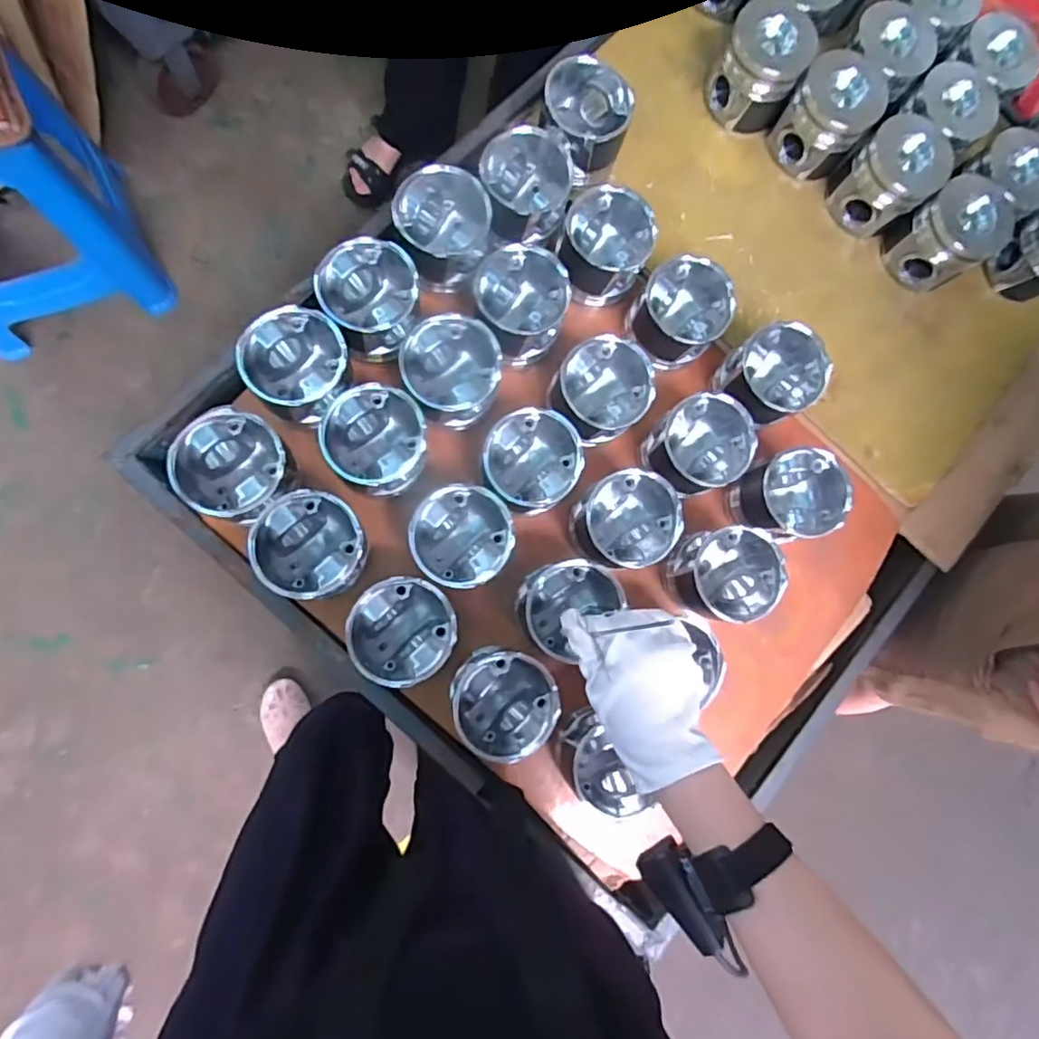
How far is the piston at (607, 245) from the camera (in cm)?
66.3
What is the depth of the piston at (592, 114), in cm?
67.1
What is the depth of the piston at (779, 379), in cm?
66.7
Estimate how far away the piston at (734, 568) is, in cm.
63.6
